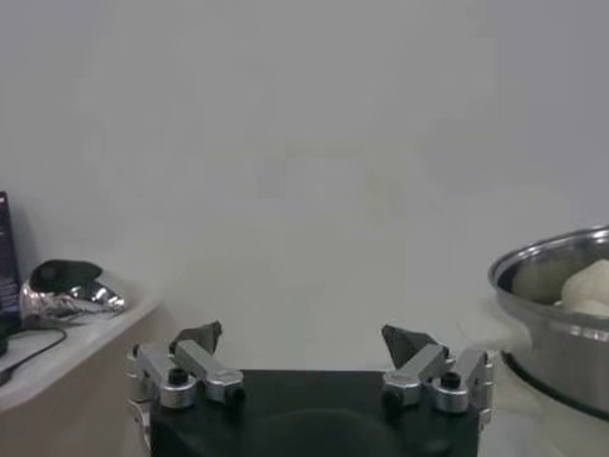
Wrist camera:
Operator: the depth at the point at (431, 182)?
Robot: 69.4 cm.
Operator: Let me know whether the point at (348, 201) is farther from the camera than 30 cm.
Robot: Yep.
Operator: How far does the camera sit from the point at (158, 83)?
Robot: 73.9 cm.
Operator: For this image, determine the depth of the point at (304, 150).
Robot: 71.5 cm.
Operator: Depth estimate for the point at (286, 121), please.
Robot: 71.5 cm.
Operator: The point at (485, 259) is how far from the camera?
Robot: 69.6 cm.
